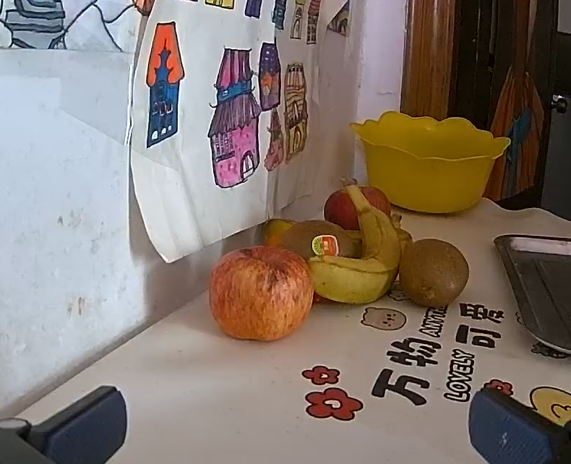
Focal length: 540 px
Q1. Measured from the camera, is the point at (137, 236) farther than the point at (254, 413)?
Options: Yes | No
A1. Yes

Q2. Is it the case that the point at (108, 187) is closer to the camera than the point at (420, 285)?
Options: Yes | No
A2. Yes

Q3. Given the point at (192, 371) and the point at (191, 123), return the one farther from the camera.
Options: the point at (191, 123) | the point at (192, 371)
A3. the point at (191, 123)

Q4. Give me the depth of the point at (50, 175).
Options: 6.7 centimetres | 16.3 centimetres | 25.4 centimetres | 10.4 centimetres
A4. 25.4 centimetres

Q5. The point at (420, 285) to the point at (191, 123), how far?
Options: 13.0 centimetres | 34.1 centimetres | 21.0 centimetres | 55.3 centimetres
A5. 21.0 centimetres

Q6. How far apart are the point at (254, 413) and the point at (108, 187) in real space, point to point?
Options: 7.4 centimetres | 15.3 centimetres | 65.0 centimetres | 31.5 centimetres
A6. 15.3 centimetres

